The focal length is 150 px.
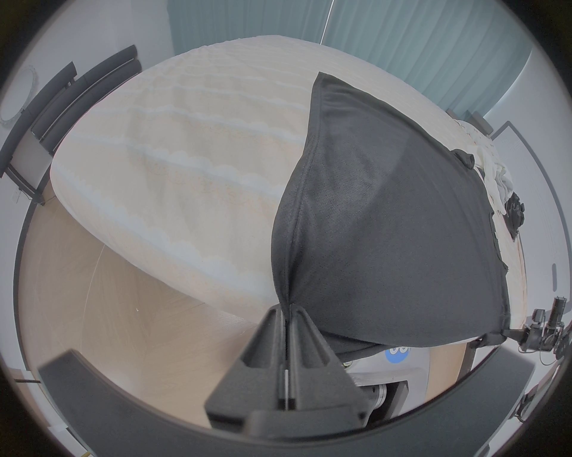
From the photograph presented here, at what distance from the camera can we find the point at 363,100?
228 millimetres

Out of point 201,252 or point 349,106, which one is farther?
point 349,106

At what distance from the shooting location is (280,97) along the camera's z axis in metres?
0.190

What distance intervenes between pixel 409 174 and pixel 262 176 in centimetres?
19.4

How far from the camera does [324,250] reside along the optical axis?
0.110 m

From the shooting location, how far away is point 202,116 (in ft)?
0.502

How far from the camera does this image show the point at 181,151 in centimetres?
12.8

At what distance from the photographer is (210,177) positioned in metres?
0.123

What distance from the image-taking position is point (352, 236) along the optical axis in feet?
0.380

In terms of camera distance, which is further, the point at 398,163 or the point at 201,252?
the point at 398,163

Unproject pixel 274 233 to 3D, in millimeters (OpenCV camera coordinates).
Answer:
(-8, 4, 111)

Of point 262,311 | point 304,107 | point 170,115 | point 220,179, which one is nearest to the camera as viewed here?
point 262,311

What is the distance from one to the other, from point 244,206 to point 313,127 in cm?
13.5

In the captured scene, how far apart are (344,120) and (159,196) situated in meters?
0.244

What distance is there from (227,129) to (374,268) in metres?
0.201

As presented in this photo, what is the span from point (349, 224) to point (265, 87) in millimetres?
257

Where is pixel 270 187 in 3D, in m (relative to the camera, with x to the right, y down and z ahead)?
(-0.013, -0.034, 0.128)

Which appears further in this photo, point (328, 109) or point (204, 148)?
point (328, 109)

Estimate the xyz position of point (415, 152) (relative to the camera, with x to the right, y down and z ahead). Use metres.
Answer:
(0.217, -0.127, 0.195)

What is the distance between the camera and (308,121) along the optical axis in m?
0.173

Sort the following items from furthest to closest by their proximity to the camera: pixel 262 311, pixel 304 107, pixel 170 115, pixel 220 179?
pixel 304 107 → pixel 170 115 → pixel 220 179 → pixel 262 311

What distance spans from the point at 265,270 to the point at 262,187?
68 mm

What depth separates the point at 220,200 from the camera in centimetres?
11.7
